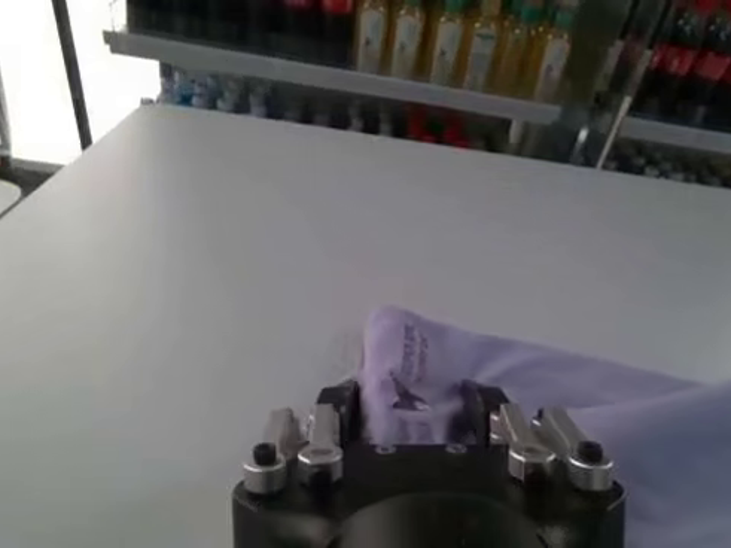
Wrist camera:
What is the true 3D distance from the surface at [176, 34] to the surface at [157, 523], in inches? 38.7 inches.
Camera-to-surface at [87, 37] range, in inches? 59.4 inches.
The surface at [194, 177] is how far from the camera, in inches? 15.3 inches.
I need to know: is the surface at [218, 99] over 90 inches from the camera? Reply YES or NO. NO.
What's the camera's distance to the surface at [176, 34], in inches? 37.3 inches.
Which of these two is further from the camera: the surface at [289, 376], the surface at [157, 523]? The surface at [289, 376].
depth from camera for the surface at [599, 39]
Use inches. 35.3 inches.
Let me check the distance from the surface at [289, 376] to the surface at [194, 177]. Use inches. 8.4 inches.
